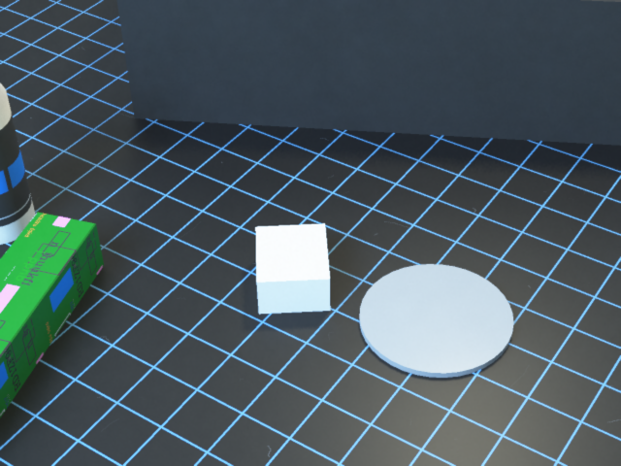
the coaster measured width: 0.095 metres
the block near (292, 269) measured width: 0.045 metres
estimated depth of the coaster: 0.684 metres
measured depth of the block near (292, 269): 0.688 metres
